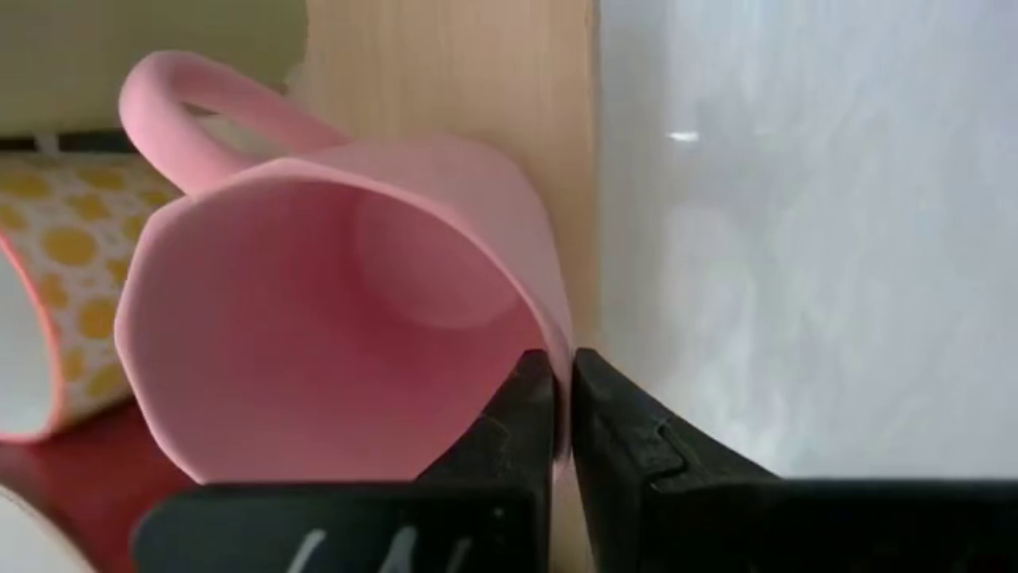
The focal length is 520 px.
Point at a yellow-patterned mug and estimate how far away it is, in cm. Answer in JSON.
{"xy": [80, 199], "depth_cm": 15.2}
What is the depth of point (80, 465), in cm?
15.1
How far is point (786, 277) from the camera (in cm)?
29.7
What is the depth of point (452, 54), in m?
0.178
